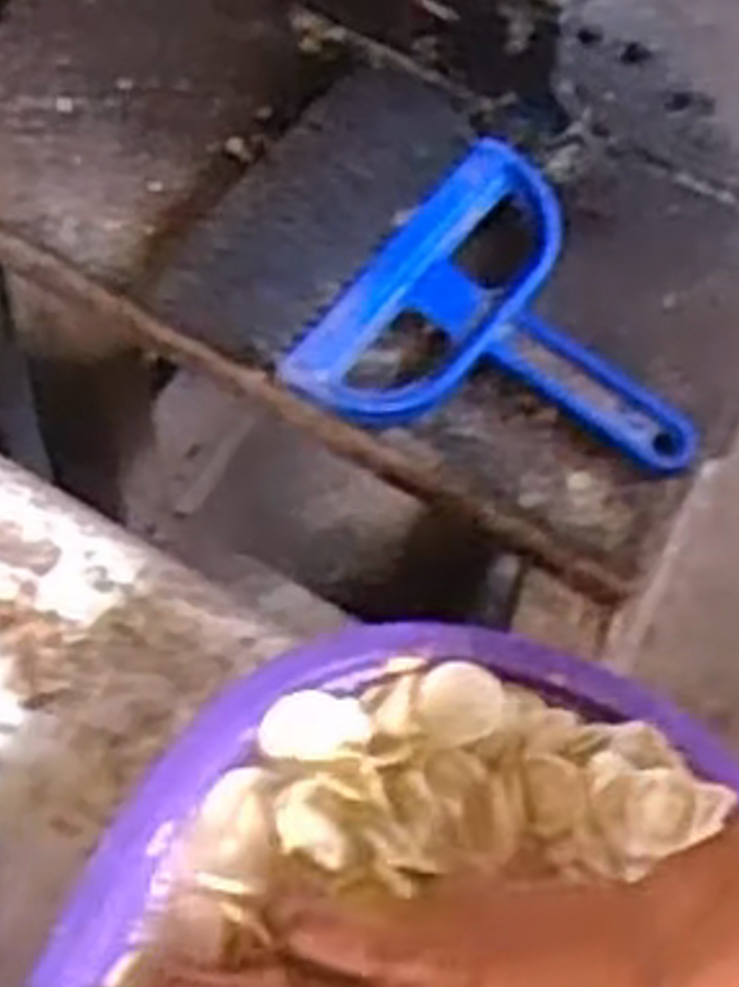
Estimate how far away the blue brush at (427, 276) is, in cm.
68.0
